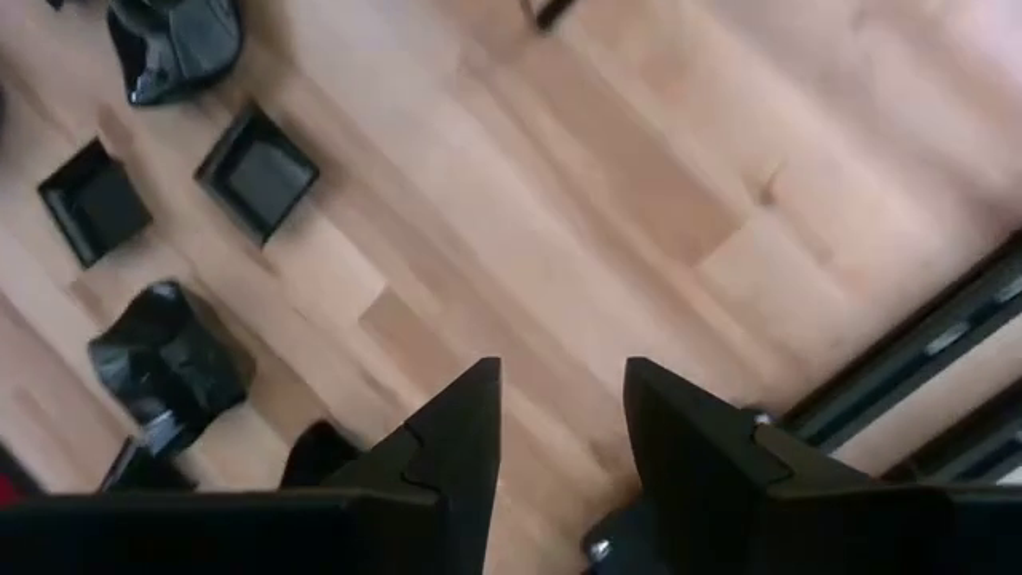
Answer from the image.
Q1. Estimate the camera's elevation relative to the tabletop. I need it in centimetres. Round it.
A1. 29 centimeters

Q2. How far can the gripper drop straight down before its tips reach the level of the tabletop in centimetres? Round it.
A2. 18 centimeters

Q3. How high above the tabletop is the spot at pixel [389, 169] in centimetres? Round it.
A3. 0 centimeters

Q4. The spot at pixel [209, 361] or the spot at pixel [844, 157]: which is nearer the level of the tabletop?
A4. the spot at pixel [844, 157]

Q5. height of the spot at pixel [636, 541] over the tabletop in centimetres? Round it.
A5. 2 centimeters

